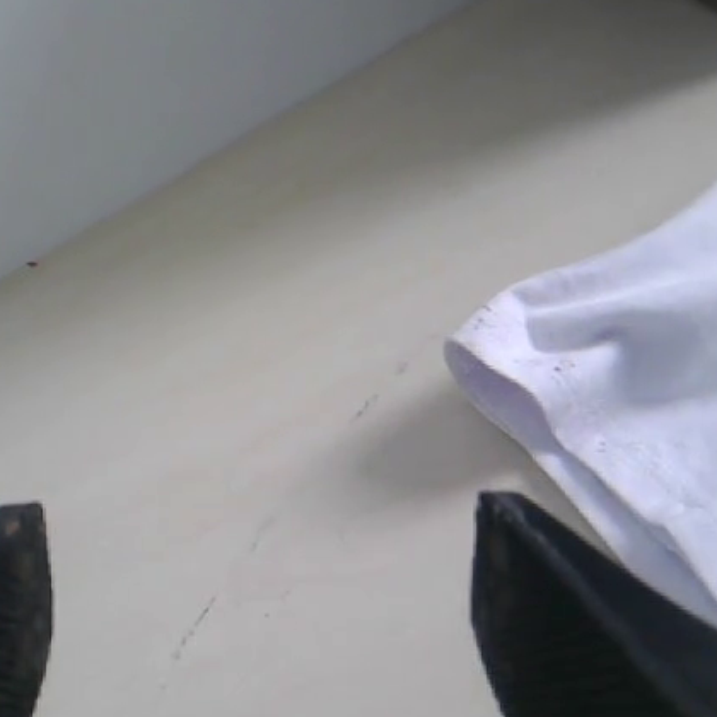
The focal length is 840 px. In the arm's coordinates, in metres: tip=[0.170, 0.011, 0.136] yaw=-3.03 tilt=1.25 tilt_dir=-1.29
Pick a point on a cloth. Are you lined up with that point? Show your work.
Cloth: at (635, 364)
Spot straight below the gripper: below the picture
Offset right in the picture ≈ 0.074 m
Offset up in the picture ≈ 0.161 m
Picture right, in the arm's axes = (cos(yaw), sin(yaw)) = (cos(-3.03), sin(-3.03)) = (-0.994, -0.111)
Picture up, in the arm's axes = (-sin(yaw), cos(yaw)) = (0.111, -0.994)
Move = offset right * picture right + offset up * picture up = 0.074 * (-0.994, -0.111) + 0.161 * (0.111, -0.994) = (-0.056, -0.168) m
Target = tip + move = (0.170, 0.011) + (-0.056, -0.168) = (0.114, -0.157) m
Distance to move = sqrt((-0.056)^2 + (-0.168)^2) = 0.177 m
Lined up (within 0.02 m)? 0.177 >= 0.02, so no
